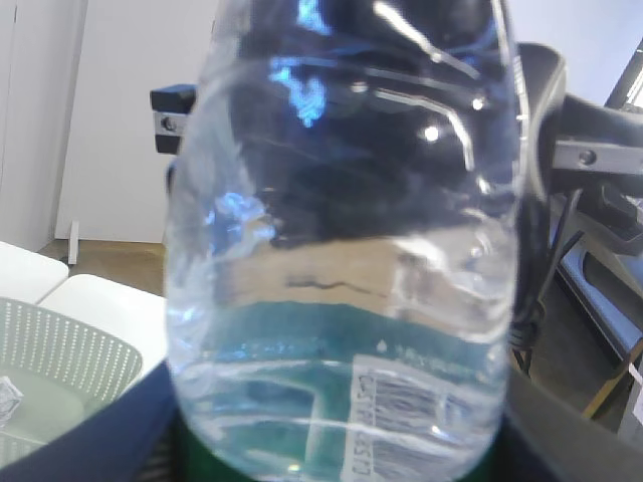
- What's the camera depth reading for the basket at 60,341?
- 59.7 cm
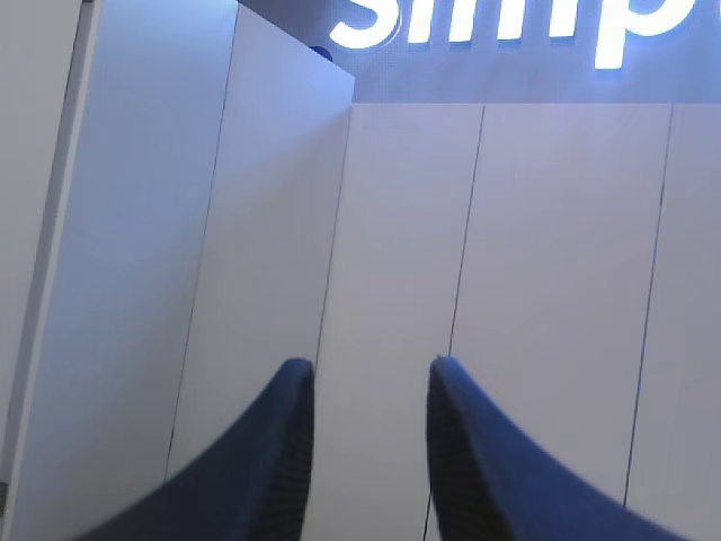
- What's the camera depth reading for the lit sign at 507,27?
- 205.7 cm
